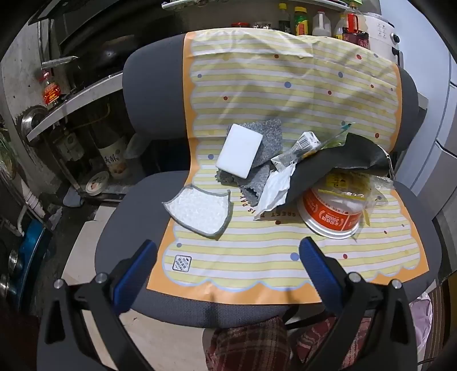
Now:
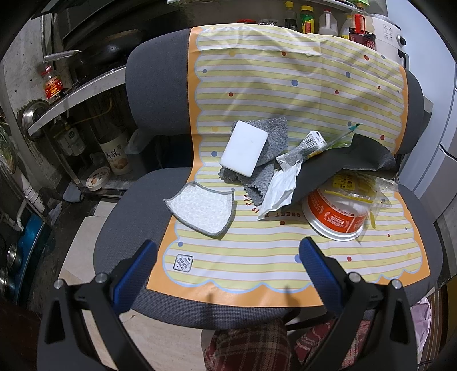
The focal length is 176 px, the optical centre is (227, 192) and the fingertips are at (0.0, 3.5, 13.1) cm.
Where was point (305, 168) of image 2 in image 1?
[299, 168]
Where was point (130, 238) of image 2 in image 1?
[130, 239]
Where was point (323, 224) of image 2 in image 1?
[318, 223]
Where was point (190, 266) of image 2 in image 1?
[189, 266]
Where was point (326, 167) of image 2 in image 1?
[319, 167]
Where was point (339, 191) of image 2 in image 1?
[333, 189]
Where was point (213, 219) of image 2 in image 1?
[210, 220]
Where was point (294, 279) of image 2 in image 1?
[291, 277]
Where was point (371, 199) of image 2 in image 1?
[365, 197]
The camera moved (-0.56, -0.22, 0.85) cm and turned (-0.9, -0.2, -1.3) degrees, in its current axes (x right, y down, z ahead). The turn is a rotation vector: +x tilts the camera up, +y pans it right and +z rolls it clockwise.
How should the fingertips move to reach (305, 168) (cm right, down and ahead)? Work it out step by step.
Match in image 1: (299, 168)
Lens distortion: small
With the camera's turn undone = (299, 168) rotated by (0.9, 0.2, 1.3) degrees = (300, 167)
Shift in x = 300 - 305 = -5 px, too small to triangulate
Estimated depth: about 28.6 cm
Right of the camera: about 13.7 cm
Down from the camera: about -4.3 cm
Offset = (right, down, depth) - fingertips = (13.7, -4.3, 28.6) - (0.0, 3.5, 13.1) = (13.7, -7.8, 15.5) cm
Between the fingers? no
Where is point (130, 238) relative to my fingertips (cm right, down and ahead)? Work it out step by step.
Match in image 1: (130, 239)
Lens distortion: too large to triangulate
Estimated depth: about 29.7 cm
Right of the camera: about -18.8 cm
Down from the camera: about 8.8 cm
Offset = (right, down, depth) - fingertips = (-18.8, 8.8, 29.7) - (0.0, 3.5, 13.1) = (-18.8, 5.3, 16.6) cm
Between the fingers? no
